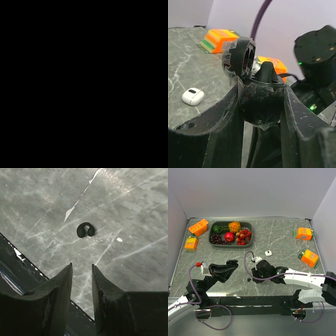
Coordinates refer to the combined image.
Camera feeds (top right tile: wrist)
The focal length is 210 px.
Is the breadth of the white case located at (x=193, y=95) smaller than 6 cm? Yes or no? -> Yes.
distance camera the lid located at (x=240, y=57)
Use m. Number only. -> 0.104
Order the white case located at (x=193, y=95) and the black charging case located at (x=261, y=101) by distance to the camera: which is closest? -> black charging case
